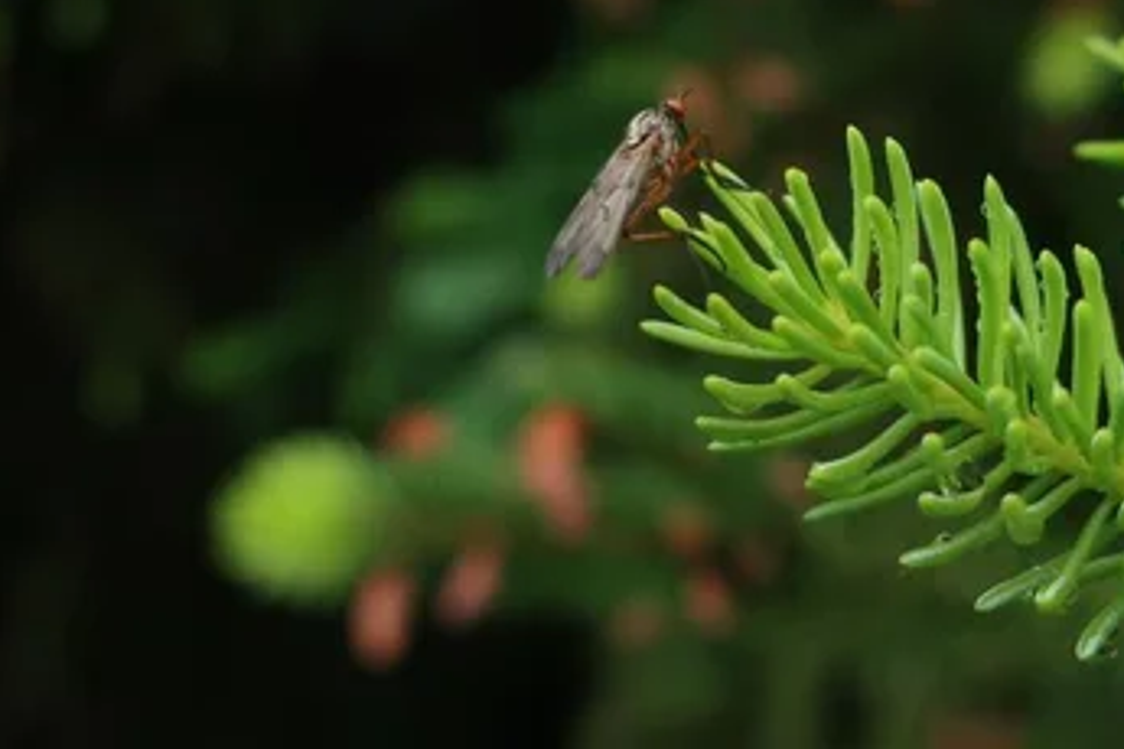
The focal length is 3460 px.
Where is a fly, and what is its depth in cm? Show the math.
Location: (630, 187)
Edges: (555, 275), (685, 92)
Apparent size = √((685 - 555)² + (275 - 92)²) = 224 px
Real size ≈ 1.0 cm
Depth = focal length × real size / apparent size = 3460 × 1.0 / 224 = 15.4 cm
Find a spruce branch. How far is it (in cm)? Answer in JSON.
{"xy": [1014, 405], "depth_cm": 13.7}
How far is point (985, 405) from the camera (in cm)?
13.7
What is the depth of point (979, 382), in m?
0.138
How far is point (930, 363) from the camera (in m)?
0.136
